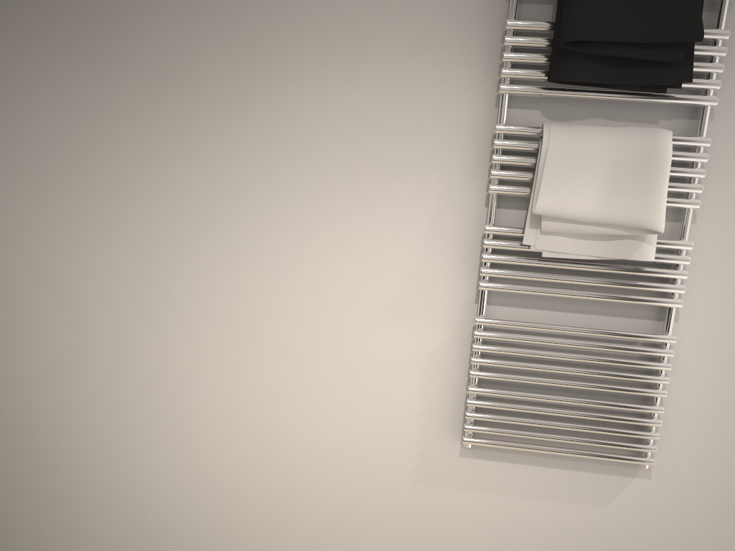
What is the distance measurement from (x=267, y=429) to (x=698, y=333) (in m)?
1.12

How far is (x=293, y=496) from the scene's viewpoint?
176 cm

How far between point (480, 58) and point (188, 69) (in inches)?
27.8

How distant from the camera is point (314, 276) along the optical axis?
5.33ft

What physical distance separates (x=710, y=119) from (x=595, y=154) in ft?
0.95

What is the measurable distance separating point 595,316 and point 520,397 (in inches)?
10.7

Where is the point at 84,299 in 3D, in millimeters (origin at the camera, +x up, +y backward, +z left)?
(-121, -1717, 764)

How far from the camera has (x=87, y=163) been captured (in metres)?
1.64

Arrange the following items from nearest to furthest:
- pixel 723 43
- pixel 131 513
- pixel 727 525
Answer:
pixel 723 43, pixel 727 525, pixel 131 513

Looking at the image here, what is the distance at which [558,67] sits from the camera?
1365 mm

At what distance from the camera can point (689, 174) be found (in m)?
1.42

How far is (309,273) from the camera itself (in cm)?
163

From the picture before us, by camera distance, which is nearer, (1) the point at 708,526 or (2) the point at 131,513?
(1) the point at 708,526

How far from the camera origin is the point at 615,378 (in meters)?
1.54

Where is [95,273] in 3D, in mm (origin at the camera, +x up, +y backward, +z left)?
(-51, -1697, 725)

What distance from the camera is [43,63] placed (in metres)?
1.60

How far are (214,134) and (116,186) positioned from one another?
0.30m

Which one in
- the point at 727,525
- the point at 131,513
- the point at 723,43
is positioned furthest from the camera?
the point at 131,513

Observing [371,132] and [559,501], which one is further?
[559,501]

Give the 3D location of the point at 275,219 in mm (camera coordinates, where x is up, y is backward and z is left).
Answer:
(90, -1607, 233)

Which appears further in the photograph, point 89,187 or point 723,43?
point 89,187

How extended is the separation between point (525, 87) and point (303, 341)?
32.6 inches

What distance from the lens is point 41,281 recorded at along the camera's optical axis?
1.72m
